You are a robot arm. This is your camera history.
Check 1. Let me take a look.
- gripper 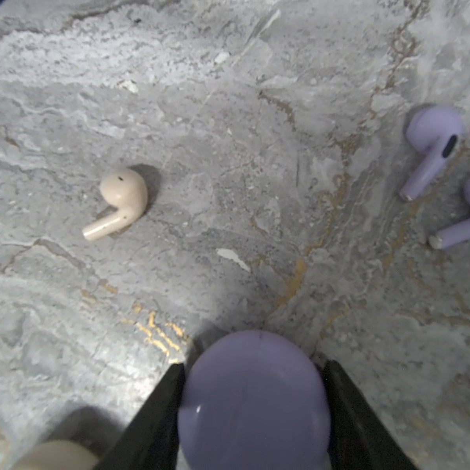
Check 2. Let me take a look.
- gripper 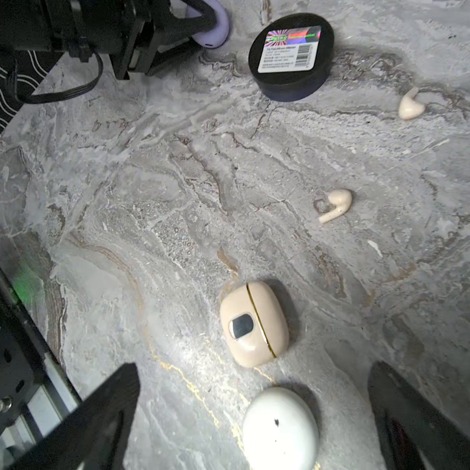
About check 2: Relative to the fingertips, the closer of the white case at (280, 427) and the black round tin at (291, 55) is the white case.
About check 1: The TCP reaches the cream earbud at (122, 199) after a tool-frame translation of 0.050 meters left, 0.054 meters up and 0.028 meters forward.
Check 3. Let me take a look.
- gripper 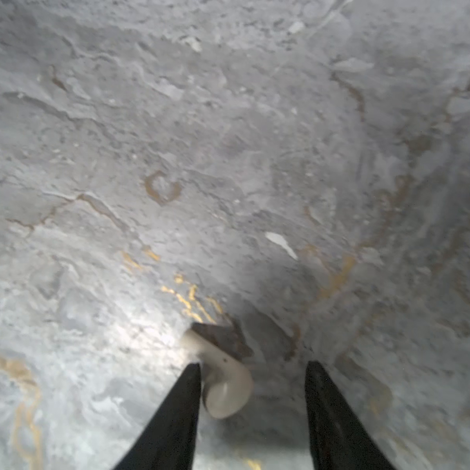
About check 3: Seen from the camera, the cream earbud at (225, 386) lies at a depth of 0.099 meters.
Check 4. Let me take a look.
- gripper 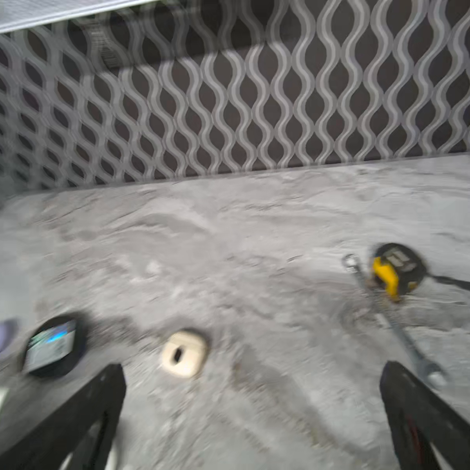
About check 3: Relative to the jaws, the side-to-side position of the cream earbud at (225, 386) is 0.012 meters left.
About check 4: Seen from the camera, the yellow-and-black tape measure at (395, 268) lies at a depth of 0.347 meters.
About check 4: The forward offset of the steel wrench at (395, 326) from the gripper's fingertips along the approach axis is 0.183 meters.
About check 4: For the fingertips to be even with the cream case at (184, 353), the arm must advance 0.163 meters.
